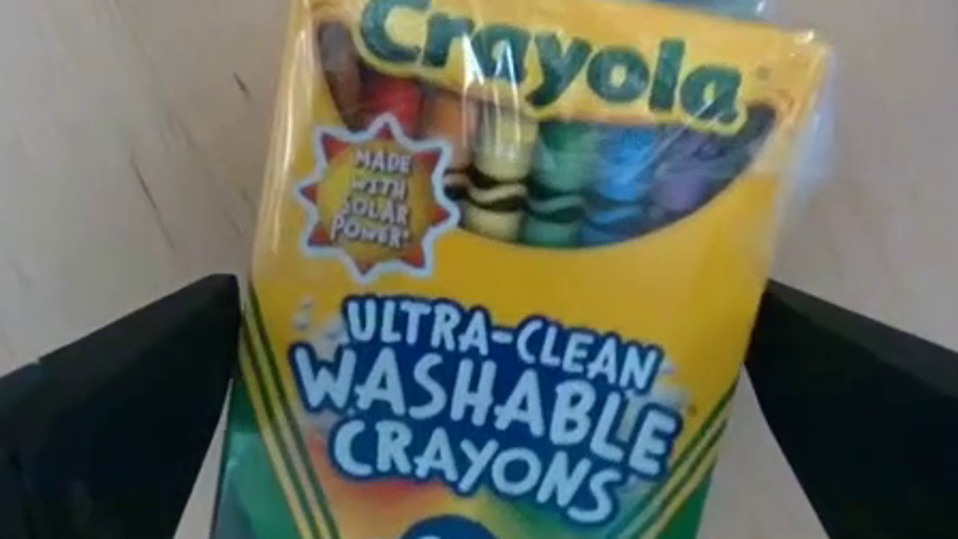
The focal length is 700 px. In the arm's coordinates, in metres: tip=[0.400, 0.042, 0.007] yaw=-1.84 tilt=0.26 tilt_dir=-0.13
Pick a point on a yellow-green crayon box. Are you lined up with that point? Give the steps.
Yellow-green crayon box: pixel (518, 221)
Going straight down, the gripper lands at: (493, 316)
Error right in the image ≈ 0.002 m
Error up in the image ≈ 0.018 m
Image right, in the arm's axes = (cos(yaw), sin(yaw)) = (cos(-1.84), sin(-1.84)) = (-0.266, -0.964)
Image up, in the arm's axes = (-sin(yaw), cos(yaw)) = (0.964, -0.266)
Move = error right × image right + error up × image up = 0.002 × (-0.266, -0.964) + 0.018 × (0.964, -0.266) = (0.017, -0.007) m
Target = tip + move = (0.400, 0.042) + (0.017, -0.007) = (0.417, 0.035) m
Distance to move = √(0.017² + (-0.007)²) = 0.018 m
Lined up (within 0.02 m)? 0.018 < 0.02, so yes
